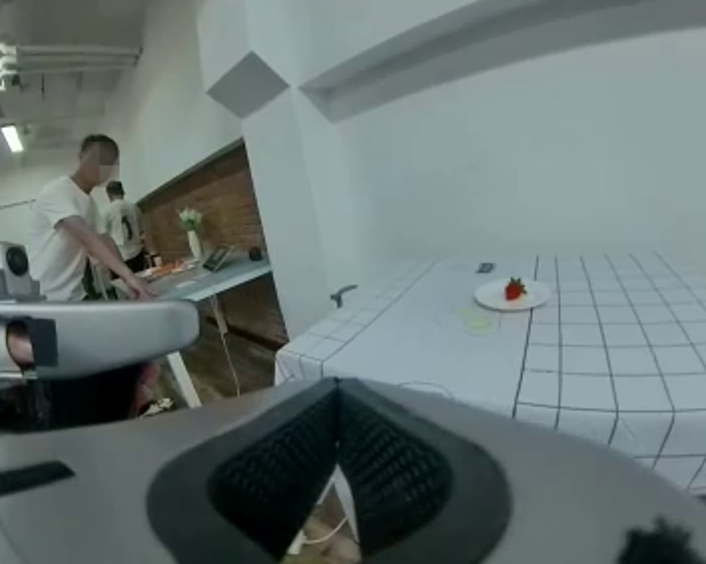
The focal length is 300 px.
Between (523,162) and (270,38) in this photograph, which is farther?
(270,38)

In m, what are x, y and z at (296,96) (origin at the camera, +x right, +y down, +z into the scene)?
(-0.217, -0.700, 0.991)

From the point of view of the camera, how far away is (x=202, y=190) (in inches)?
79.20

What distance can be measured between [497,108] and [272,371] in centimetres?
182.8

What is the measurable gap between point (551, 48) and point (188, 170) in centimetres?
218.4

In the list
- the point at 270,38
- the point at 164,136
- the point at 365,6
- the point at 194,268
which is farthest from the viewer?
the point at 164,136

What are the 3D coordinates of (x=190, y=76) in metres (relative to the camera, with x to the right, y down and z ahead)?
(-1.068, -1.301, 1.510)

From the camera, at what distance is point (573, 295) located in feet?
1.762

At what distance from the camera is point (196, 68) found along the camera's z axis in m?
1.448

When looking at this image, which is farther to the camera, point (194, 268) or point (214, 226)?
point (214, 226)

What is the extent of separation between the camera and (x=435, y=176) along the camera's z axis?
964 millimetres

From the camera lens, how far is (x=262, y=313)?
6.496 ft

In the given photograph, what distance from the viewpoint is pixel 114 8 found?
151.4 centimetres

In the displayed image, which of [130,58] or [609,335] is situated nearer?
[609,335]

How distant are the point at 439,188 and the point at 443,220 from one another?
0.367 ft

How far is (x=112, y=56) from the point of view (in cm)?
185.5

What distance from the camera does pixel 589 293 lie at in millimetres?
528

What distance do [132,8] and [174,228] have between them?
2143 millimetres

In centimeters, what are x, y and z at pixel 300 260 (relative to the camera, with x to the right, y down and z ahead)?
(-22.5, -9.0, 126.7)

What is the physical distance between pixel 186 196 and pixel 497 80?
234.4cm

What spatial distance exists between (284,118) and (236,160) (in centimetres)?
75.5

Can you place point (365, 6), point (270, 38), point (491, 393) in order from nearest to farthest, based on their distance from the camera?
point (491, 393) → point (365, 6) → point (270, 38)

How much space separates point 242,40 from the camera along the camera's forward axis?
848 millimetres
